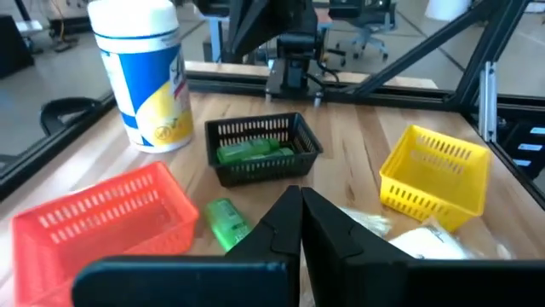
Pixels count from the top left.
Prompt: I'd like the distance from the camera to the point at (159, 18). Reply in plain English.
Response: In camera coordinates, the point at (159, 18) has a depth of 35.0 centimeters.

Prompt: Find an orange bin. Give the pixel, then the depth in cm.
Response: (94, 217), 32.3 centimeters

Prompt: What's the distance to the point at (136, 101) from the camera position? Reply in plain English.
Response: The range from the camera to the point at (136, 101) is 39.5 centimeters.

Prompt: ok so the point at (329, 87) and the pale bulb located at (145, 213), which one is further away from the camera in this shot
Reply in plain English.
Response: I don't see the pale bulb anywhere in the frame.

